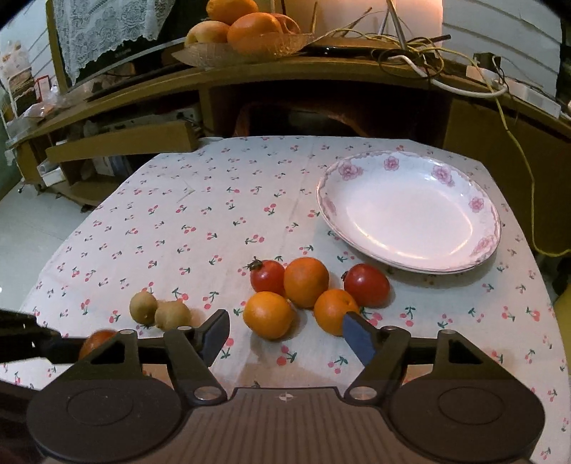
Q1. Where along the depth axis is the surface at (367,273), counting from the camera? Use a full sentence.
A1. Relative to the camera, the surface at (367,273) sits at a depth of 17.7 centimetres.

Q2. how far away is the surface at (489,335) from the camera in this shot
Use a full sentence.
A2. From the lens, the surface at (489,335) is about 15.0 centimetres away.

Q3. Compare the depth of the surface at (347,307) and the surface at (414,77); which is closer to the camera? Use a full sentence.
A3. Out of the surface at (347,307) and the surface at (414,77), closest to the camera is the surface at (347,307).

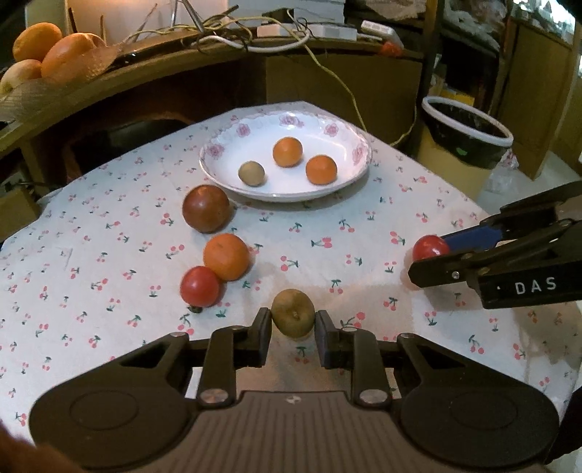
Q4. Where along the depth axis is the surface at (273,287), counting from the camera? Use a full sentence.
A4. Relative to the camera, the surface at (273,287) sits at a depth of 19.9 centimetres.

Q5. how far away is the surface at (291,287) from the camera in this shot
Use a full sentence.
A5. From the lens, the surface at (291,287) is about 19.9 centimetres away.

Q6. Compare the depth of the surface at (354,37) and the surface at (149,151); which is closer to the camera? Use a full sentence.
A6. Out of the surface at (354,37) and the surface at (149,151), closest to the camera is the surface at (149,151).

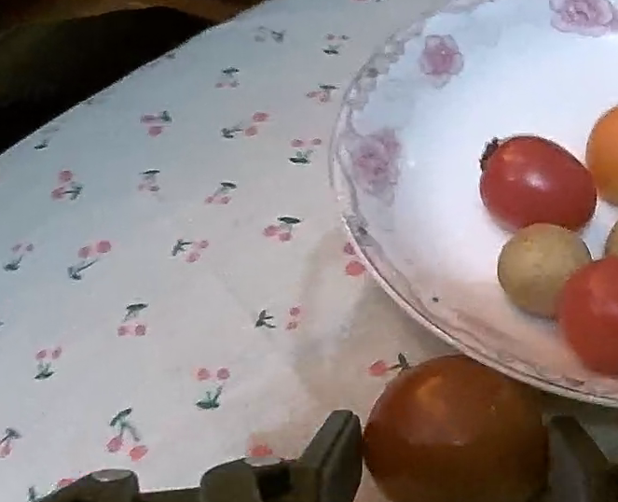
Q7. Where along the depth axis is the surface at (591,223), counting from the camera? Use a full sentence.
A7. Relative to the camera, the surface at (591,223) sits at a depth of 20.0 centimetres.

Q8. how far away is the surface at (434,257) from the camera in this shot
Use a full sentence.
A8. From the lens, the surface at (434,257) is about 19.4 centimetres away.

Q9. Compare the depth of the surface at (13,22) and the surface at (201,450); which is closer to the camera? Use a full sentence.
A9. Out of the surface at (13,22) and the surface at (201,450), closest to the camera is the surface at (201,450).

